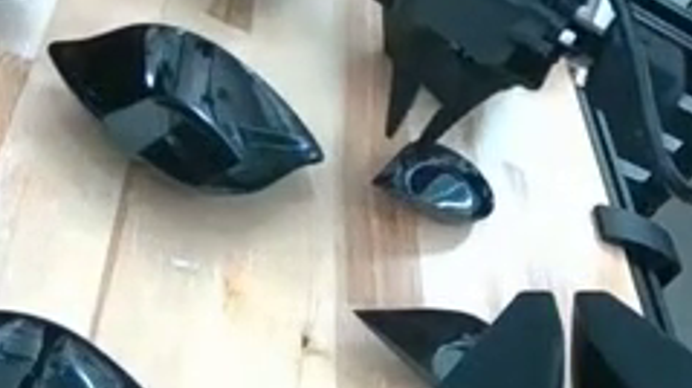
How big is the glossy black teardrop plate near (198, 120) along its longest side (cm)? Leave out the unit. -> 8.5
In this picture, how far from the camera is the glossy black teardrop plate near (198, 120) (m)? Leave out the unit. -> 0.364
